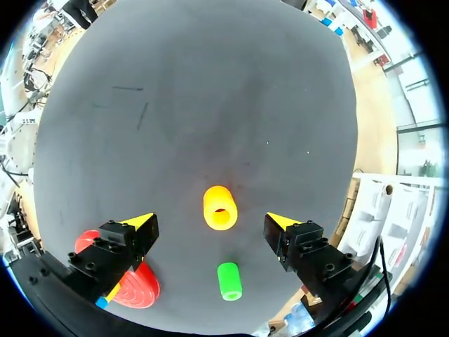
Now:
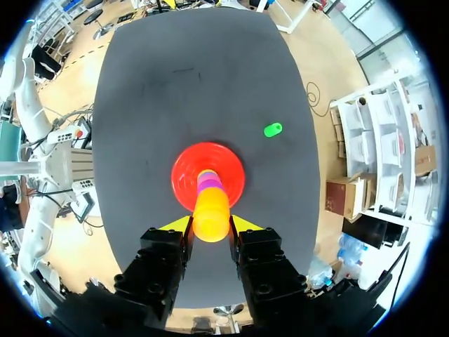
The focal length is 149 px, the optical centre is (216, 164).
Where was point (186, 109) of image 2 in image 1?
[99, 172]
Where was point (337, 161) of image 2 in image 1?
[333, 236]
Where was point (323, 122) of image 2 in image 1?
hidden
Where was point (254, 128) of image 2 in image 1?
[197, 257]
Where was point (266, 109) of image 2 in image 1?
[244, 233]
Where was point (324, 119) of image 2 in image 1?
hidden
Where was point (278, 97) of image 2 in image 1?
[286, 213]
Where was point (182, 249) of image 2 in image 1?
on the gripper
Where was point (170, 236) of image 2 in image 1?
on the gripper
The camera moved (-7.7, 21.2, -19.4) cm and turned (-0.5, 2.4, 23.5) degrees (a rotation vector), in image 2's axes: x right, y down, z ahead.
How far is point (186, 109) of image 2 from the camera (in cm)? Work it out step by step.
In image 1: (99, 172)
Lens distortion: too large to triangulate
Estimated depth ~ 34.8 cm
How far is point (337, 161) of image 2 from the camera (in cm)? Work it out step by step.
In image 1: (333, 236)
Lens distortion: too large to triangulate
Estimated depth ~ 121.1 cm
